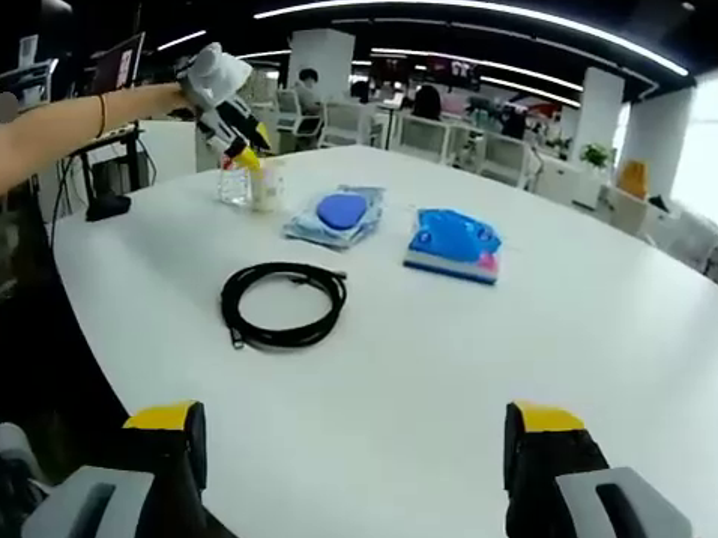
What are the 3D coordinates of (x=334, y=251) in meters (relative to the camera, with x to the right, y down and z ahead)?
(-0.035, -0.024, 0.447)

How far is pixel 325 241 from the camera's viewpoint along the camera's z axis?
45.3 centimetres

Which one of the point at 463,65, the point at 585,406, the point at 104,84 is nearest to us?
the point at 585,406

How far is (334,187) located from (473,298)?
1.463ft

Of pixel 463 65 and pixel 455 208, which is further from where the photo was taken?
pixel 463 65

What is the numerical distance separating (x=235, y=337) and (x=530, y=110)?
550.0 centimetres

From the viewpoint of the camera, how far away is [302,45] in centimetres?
416.1

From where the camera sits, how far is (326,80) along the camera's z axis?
14.615 ft

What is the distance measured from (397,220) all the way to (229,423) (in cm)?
46.0

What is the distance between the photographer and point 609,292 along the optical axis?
17.41 inches

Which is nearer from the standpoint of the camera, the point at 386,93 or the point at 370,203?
the point at 370,203

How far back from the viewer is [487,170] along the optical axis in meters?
2.688

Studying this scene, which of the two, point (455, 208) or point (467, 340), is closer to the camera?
point (467, 340)

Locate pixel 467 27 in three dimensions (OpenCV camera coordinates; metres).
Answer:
(1.744, -3.742, 3.701)

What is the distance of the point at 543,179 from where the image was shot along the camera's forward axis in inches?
106.06

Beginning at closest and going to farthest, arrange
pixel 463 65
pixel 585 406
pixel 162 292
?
pixel 585 406 → pixel 162 292 → pixel 463 65

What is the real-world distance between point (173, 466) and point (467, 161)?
121.52 inches

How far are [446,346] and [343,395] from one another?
4.73 inches

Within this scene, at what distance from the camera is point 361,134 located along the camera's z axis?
118.43 inches

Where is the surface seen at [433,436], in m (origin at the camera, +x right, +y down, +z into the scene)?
(0.057, 0.125, 0.211)

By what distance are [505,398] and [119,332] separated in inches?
14.65

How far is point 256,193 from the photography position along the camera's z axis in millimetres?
510

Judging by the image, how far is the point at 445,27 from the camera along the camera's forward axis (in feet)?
12.652
